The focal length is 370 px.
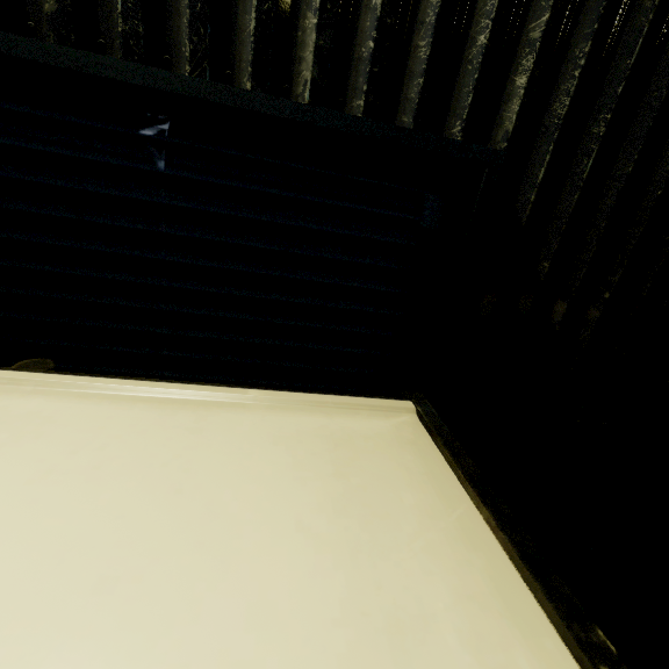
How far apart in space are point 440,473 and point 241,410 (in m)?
0.55

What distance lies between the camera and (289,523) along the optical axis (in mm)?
687

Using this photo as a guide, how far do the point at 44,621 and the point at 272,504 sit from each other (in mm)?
354

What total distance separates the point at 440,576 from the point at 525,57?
1.42 meters

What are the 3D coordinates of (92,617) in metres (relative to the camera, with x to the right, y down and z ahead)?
(-0.32, 0.38, 0.49)

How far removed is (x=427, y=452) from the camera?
98 cm

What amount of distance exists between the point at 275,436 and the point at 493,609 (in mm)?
574

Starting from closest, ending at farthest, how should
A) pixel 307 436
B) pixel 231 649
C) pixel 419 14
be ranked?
pixel 231 649 < pixel 307 436 < pixel 419 14

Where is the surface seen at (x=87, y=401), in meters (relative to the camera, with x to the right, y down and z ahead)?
(-0.63, 0.17, 0.96)

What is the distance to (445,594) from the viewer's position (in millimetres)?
594

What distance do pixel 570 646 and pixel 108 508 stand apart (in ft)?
2.56

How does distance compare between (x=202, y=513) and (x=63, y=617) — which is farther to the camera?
(x=202, y=513)

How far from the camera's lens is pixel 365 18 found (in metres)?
1.06

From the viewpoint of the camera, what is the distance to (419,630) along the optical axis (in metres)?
0.53

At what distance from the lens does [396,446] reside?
3.22 ft

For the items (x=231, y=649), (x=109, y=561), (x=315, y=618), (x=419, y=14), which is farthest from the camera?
(x=419, y=14)

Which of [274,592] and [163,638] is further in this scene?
[274,592]

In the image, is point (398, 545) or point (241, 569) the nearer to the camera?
point (241, 569)

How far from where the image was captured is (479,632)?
54 cm

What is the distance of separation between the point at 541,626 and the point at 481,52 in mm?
1424

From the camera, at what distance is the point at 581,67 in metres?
1.18

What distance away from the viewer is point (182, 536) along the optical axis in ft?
2.06

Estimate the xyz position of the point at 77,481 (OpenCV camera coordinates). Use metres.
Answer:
(-0.49, 0.28, 0.71)
